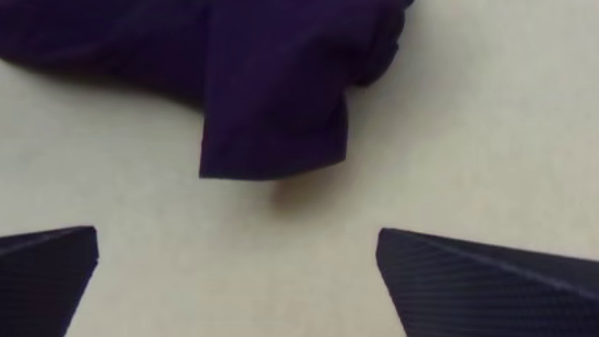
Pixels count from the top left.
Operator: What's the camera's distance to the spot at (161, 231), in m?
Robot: 0.26 m from the camera.
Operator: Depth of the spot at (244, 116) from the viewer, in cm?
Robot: I'd say 22 cm.
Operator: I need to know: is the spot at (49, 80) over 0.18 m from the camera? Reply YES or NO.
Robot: YES
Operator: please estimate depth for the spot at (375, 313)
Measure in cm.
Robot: The depth is 24 cm.
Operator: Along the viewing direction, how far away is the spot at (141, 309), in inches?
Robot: Its depth is about 9 in.
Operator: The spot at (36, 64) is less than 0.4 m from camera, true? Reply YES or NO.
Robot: YES
